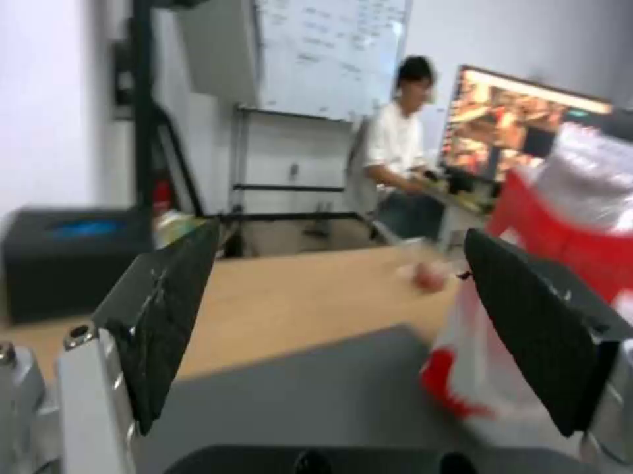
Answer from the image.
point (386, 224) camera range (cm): 226
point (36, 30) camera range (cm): 48
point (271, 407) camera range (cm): 43
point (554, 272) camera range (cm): 9
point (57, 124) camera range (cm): 52
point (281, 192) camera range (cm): 322
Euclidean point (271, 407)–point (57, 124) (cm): 48
